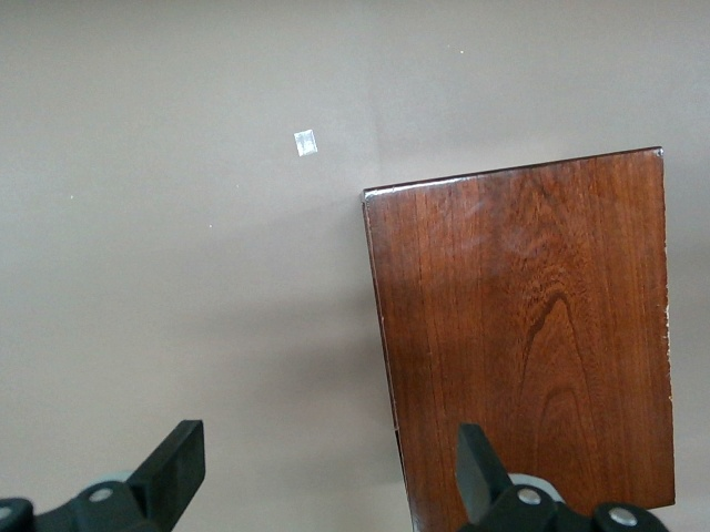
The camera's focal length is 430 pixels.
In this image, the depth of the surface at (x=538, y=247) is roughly 37 centimeters.
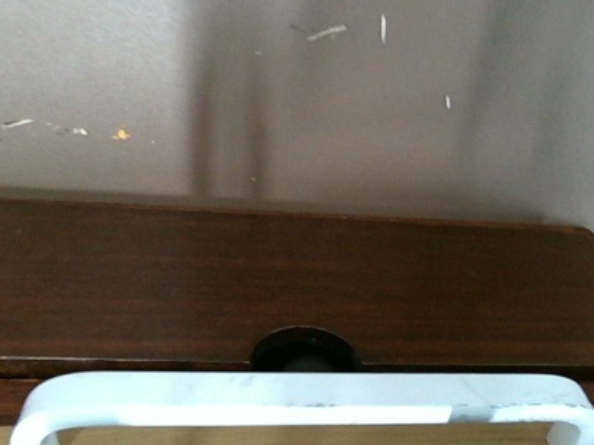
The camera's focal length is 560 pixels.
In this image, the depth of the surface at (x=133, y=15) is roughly 24 centimeters.
